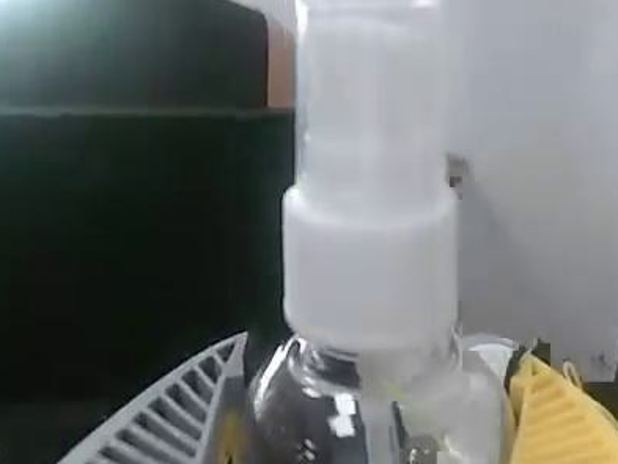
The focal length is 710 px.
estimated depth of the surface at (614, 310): 140.8 cm.
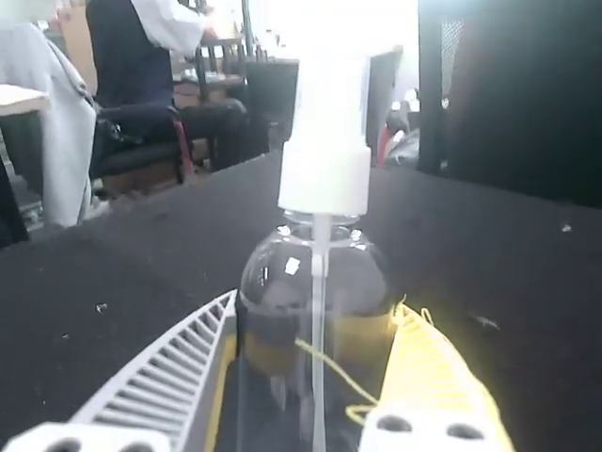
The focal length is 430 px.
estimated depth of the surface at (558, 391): 20.0 cm.
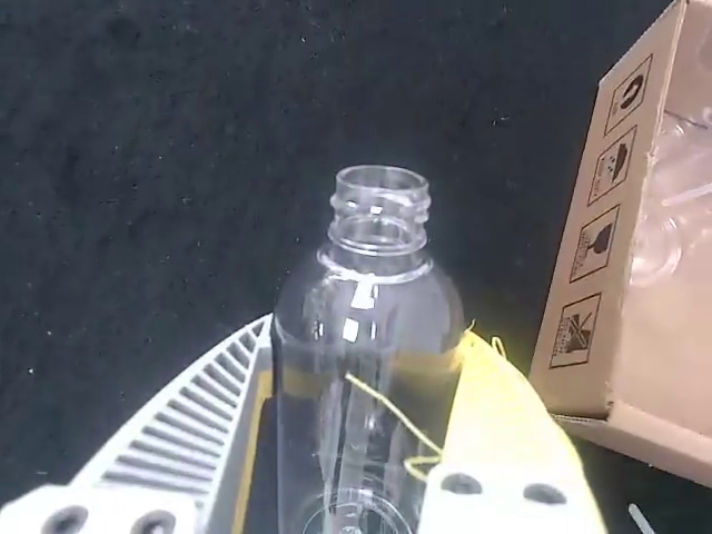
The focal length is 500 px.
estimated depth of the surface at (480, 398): 10.1 cm.
